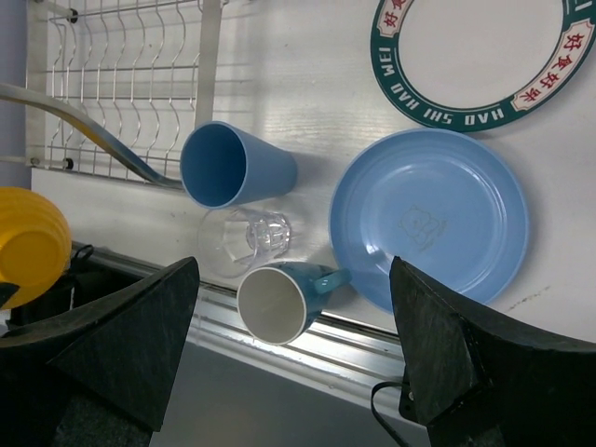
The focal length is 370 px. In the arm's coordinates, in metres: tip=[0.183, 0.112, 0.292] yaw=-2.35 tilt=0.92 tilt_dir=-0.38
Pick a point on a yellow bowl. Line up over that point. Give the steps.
Yellow bowl: pixel (35, 246)
Going straight down, the gripper lands at: (421, 226)
Gap right in the image: about -0.318 m
Gap up in the image: about -0.016 m
Image right, in the arm's axes = (cos(yaw), sin(yaw)) = (cos(-2.35), sin(-2.35)) = (-0.703, -0.711)
Image up, in the arm's axes = (-sin(yaw), cos(yaw)) = (0.711, -0.703)
Move = gap right * image right + gap up * image up = -0.318 * (-0.703, -0.711) + (-0.016) * (0.711, -0.703) = (0.212, 0.237) m
Target = tip + move = (0.183, 0.112) + (0.212, 0.237) = (0.395, 0.349) m
Distance to move = sqrt(0.212^2 + 0.237^2) = 0.318 m
Lined up already (within 0.02 m)? 0.318 >= 0.02, so no
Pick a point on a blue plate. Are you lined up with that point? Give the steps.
Blue plate: pixel (429, 197)
Going straight down, the gripper lands at: (421, 226)
Gap right in the image: about 0.009 m
Gap up in the image: about 0.031 m
Image right, in the arm's axes = (cos(yaw), sin(yaw)) = (cos(-2.35), sin(-2.35)) = (-0.703, -0.711)
Image up, in the arm's axes = (-sin(yaw), cos(yaw)) = (0.711, -0.703)
Move = gap right * image right + gap up * image up = 0.009 * (-0.703, -0.711) + 0.031 * (0.711, -0.703) = (0.016, -0.028) m
Target = tip + move = (0.183, 0.112) + (0.016, -0.028) = (0.199, 0.084) m
Distance to move = sqrt(0.016^2 + (-0.028)^2) = 0.032 m
Lined up (within 0.02 m)? 0.032 >= 0.02, so no
